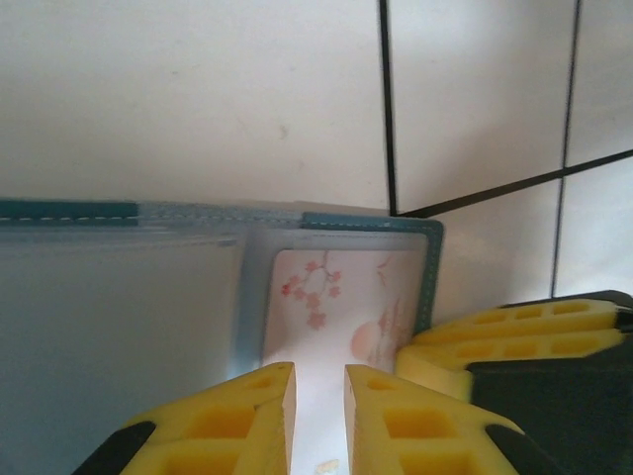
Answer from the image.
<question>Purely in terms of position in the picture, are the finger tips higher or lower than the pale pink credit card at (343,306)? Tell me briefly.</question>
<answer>In the picture, the finger tips appear lower than the pale pink credit card at (343,306).</answer>
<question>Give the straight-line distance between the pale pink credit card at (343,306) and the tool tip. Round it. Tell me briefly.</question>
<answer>Something like 3 centimetres.</answer>
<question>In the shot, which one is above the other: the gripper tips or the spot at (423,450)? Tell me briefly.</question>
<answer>In the shot, the gripper tips are above the spot at (423,450).</answer>
